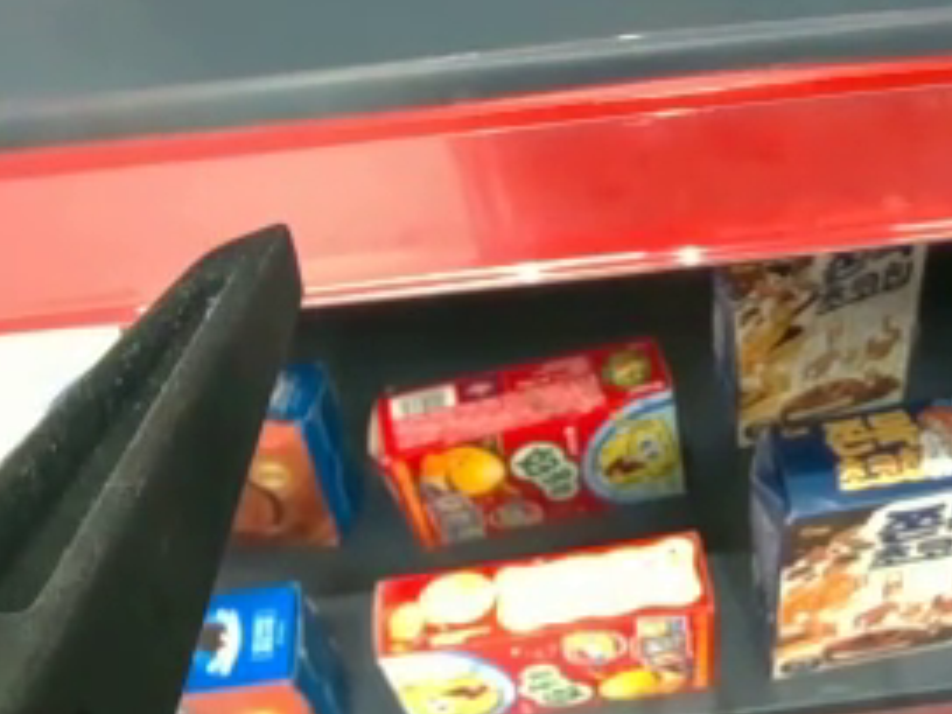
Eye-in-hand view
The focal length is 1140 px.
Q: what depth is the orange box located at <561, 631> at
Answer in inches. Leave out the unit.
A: 20.7
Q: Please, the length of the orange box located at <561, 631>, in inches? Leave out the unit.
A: 6.1
